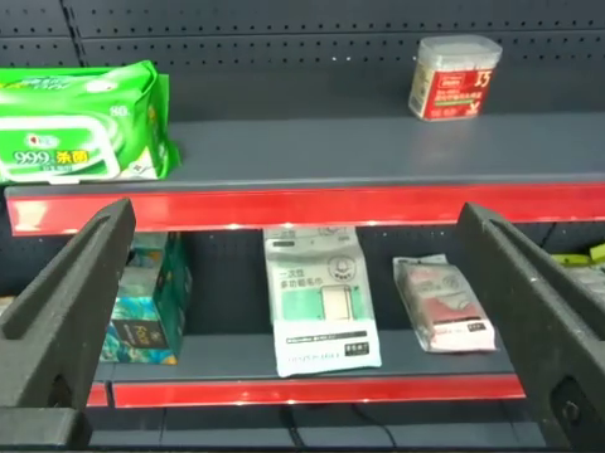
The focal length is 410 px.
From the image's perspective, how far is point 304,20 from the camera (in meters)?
0.602

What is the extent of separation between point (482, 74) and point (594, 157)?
5.72 inches

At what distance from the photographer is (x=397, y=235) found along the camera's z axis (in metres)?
0.891

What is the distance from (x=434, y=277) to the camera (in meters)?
0.826

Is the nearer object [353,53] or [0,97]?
[0,97]

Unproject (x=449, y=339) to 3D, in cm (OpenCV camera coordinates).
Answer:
(25.0, 19.4, 72.6)

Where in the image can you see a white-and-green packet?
(320, 296)

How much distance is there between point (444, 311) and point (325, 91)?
44.6cm

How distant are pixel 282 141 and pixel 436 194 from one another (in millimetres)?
175

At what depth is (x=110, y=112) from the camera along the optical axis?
34.2 centimetres

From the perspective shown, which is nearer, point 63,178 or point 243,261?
point 63,178

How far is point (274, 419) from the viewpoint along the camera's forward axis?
0.980 meters

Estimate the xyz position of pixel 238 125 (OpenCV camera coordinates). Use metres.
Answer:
(-0.078, -0.123, 0.501)

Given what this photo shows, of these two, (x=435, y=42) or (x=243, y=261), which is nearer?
(x=435, y=42)

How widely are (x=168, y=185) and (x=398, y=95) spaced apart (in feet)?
1.124

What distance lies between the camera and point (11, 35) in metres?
0.575

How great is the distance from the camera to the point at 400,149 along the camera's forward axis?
1.505 feet

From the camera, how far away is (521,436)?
1023mm
